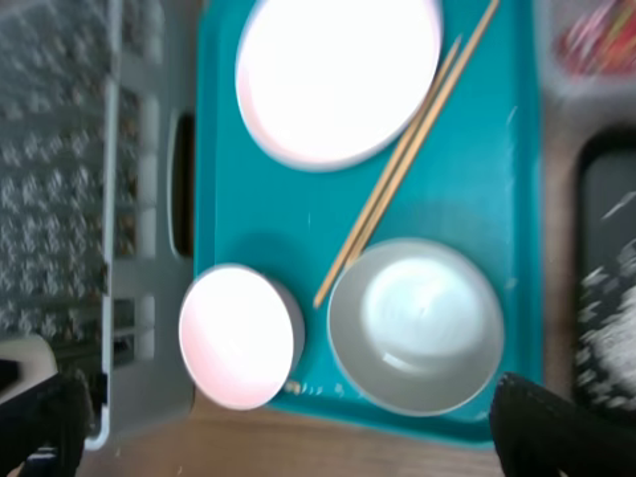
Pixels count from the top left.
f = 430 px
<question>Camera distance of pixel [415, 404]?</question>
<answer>about 0.310 m</answer>
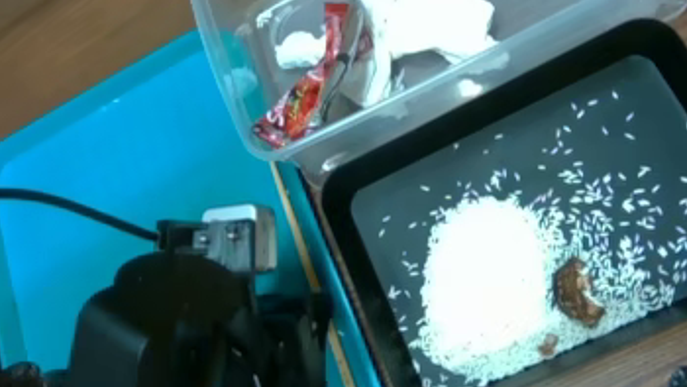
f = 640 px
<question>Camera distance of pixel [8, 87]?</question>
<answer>about 0.638 m</answer>
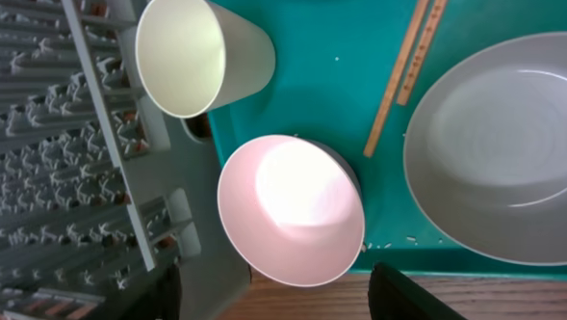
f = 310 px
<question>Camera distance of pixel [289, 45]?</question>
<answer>about 0.250 m</answer>
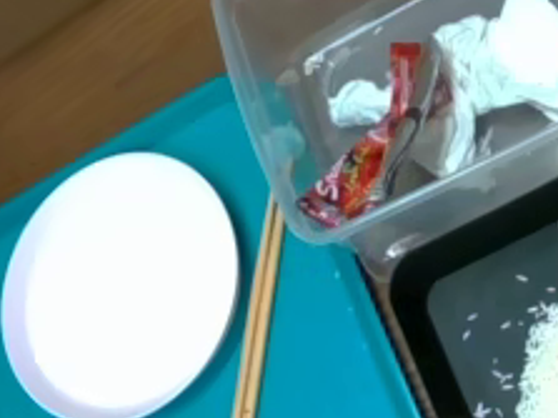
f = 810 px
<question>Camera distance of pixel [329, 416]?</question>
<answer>about 0.494 m</answer>
